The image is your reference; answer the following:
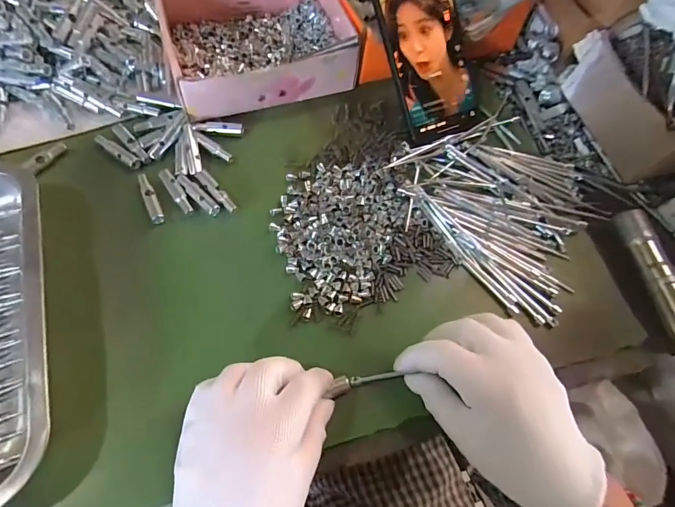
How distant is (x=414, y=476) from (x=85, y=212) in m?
0.385

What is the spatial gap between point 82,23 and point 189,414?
39.8 cm

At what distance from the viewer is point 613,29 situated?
1.283 feet

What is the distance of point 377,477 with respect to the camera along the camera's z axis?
36.6 cm

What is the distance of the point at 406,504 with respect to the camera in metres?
0.353

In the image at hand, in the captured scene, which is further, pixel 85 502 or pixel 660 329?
pixel 660 329

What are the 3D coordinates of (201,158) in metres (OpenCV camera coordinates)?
(-0.129, -0.089, 0.364)

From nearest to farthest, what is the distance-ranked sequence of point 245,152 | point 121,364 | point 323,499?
1. point 121,364
2. point 245,152
3. point 323,499

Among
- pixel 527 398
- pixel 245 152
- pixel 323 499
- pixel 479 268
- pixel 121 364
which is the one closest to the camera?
pixel 527 398

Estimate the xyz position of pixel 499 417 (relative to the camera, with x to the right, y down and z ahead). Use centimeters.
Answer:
(9.7, 9.9, 24.6)

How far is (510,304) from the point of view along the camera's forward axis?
1.079ft

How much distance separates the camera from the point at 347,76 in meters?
0.398

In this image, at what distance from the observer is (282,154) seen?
0.378 metres

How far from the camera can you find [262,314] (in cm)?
31.8

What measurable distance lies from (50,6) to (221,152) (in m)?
0.245

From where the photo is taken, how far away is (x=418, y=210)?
1.169ft

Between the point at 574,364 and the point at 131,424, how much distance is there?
0.342 meters

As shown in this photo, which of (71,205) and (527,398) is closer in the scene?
(527,398)

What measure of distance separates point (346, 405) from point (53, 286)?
0.843ft

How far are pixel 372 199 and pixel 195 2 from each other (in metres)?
0.283

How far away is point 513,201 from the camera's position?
0.361m

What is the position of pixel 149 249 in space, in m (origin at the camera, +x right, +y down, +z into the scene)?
(-0.163, -0.004, 0.331)

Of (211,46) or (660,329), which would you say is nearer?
(660,329)
